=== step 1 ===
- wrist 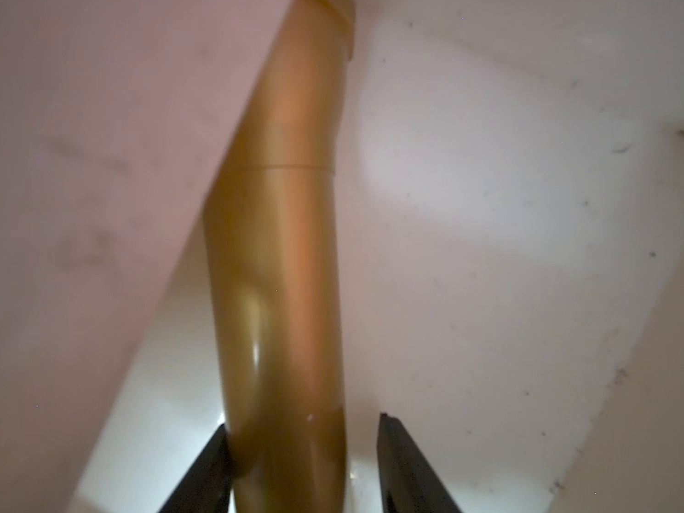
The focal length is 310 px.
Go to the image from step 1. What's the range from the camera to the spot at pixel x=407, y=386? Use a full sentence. The z-distance from the camera to the spot at pixel x=407, y=386 is 105 mm.
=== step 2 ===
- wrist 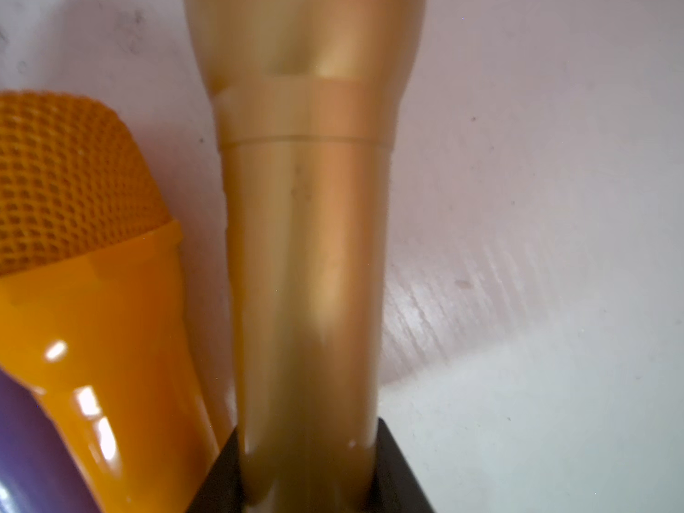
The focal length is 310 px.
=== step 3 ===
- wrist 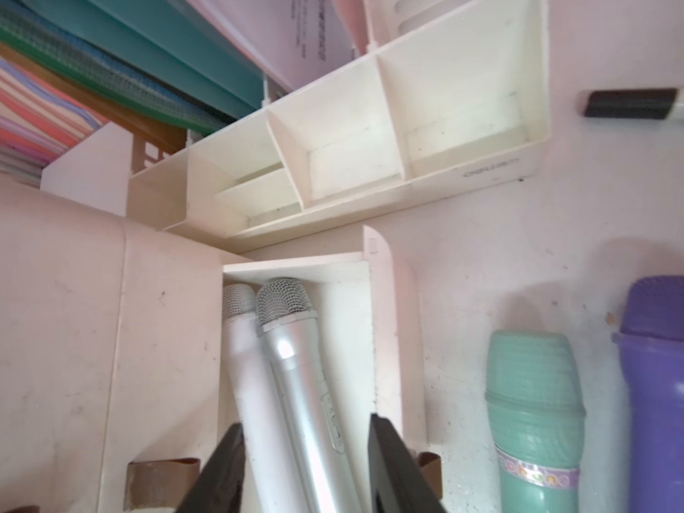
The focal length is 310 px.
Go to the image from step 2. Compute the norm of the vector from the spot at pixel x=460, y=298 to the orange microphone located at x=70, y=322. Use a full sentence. The distance of the spot at pixel x=460, y=298 from the orange microphone located at x=70, y=322 is about 103 mm.
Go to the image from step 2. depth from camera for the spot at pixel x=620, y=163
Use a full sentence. The depth at the spot at pixel x=620, y=163 is 96 mm.
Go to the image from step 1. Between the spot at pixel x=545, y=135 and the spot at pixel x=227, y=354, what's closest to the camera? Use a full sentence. When the spot at pixel x=545, y=135 and the spot at pixel x=227, y=354 are compared by distance to the camera, the closer is the spot at pixel x=227, y=354.
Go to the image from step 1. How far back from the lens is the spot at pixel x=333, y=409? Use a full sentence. Looking through the camera, the spot at pixel x=333, y=409 is about 72 mm away.
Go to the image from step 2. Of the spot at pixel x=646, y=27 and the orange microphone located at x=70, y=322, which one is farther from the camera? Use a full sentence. Of the two, the orange microphone located at x=70, y=322 and the spot at pixel x=646, y=27, the farther is the spot at pixel x=646, y=27.
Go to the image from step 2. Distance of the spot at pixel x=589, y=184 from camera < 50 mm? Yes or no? No.
